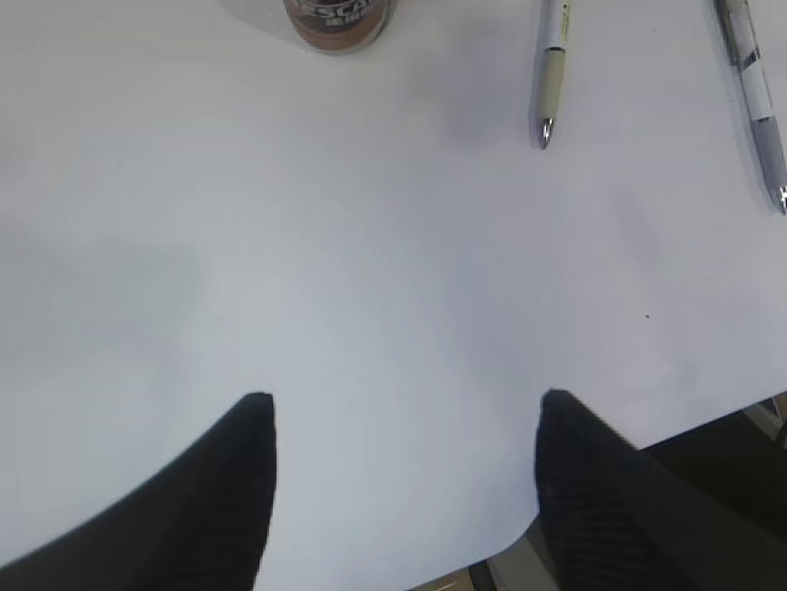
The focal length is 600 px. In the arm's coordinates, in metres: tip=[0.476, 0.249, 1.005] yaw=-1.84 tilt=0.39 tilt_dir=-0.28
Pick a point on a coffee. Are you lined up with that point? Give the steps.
Coffee: pixel (335, 25)
Going straight down, the gripper lands at: (398, 338)
Error right in the image ~ -0.033 m
Error up in the image ~ 0.159 m
Image right, in the arm's axes = (cos(yaw), sin(yaw)) = (cos(-1.84), sin(-1.84)) = (-0.266, -0.964)
Image up, in the arm's axes = (-sin(yaw), cos(yaw)) = (0.964, -0.266)
Move = error right * image right + error up * image up = -0.033 * (-0.266, -0.964) + 0.159 * (0.964, -0.266) = (0.162, -0.010) m
Goal = tip + move = (0.476, 0.249) + (0.162, -0.010) = (0.638, 0.239) m
Distance to move = sqrt(0.162**2 + (-0.010)**2) = 0.162 m
Lined up (within 0.02 m)? 0.162 >= 0.02, so no
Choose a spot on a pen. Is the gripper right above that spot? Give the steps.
Pen: pixel (764, 129)
Going straight down, the gripper lands at: (398, 338)
Error right in the image ~ 0.207 m
Error up in the image ~ 0.121 m
Image right, in the arm's axes = (cos(yaw), sin(yaw)) = (cos(-1.84), sin(-1.84)) = (-0.266, -0.964)
Image up, in the arm's axes = (-sin(yaw), cos(yaw)) = (0.964, -0.266)
Move = error right * image right + error up * image up = 0.207 * (-0.266, -0.964) + 0.121 * (0.964, -0.266) = (0.062, -0.232) m
Goal = tip + move = (0.476, 0.249) + (0.062, -0.232) = (0.538, 0.017) m
Distance to move = sqrt(0.062**2 + (-0.232)**2) = 0.240 m
Lined up (within 0.02 m)? 0.240 >= 0.02, so no
